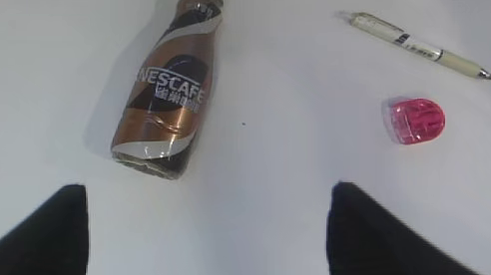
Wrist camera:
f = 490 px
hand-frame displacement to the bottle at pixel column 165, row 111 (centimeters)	2.9 left, 6.6 down, 21.5 forward
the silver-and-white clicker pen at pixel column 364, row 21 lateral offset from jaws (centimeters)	14.1 right
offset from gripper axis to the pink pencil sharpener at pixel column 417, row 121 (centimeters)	18.0 right, 10.3 down
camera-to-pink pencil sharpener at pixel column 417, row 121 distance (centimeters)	41.8
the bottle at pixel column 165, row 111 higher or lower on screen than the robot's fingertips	higher
